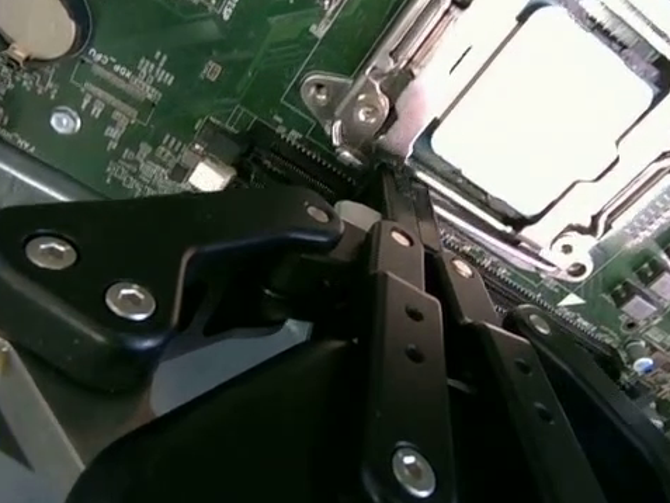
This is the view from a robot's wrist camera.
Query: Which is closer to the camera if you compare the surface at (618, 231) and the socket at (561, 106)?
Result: socket at (561, 106)
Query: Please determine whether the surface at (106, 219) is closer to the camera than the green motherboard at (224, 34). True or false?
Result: True.
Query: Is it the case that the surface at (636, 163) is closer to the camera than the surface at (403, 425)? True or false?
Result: False.
